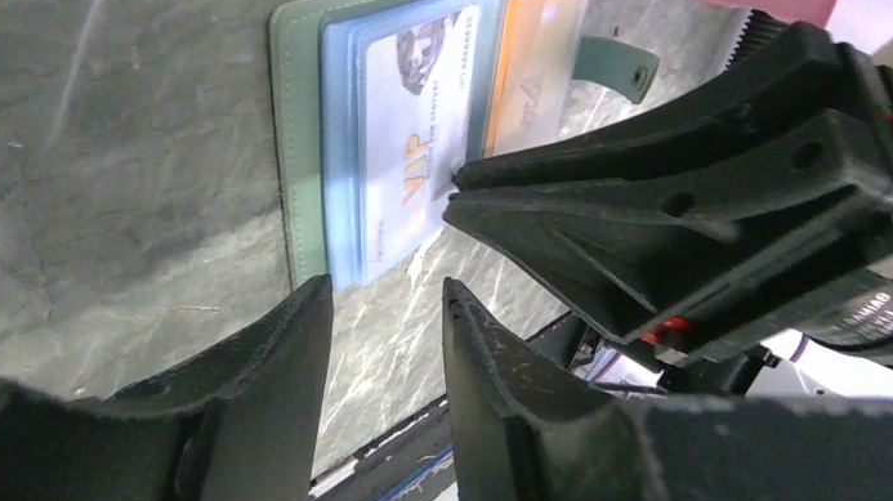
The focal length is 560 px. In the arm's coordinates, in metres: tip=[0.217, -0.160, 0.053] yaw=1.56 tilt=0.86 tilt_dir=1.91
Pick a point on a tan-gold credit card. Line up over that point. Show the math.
Tan-gold credit card: at (544, 7)
Spot straight below the gripper: (284, 220)
Error right in the picture ≈ 0.120 m
Error up in the picture ≈ 0.044 m
Picture right, in the arm's axes = (cos(yaw), sin(yaw)) = (cos(1.56), sin(1.56)) = (0.011, 1.000)
Picture up, in the arm's axes = (-sin(yaw), cos(yaw)) = (-1.000, 0.011)
Move = error right × picture right + error up × picture up = 0.120 × (0.011, 1.000) + 0.044 × (-1.000, 0.011) = (-0.043, 0.120) m
Goal = tip + move = (0.217, -0.160) + (-0.043, 0.120) = (0.174, -0.040) m
Length of the move = √((-0.043)² + 0.120²) = 0.127 m
Lined up already (within 0.02 m)? 0.127 ≥ 0.02, so no
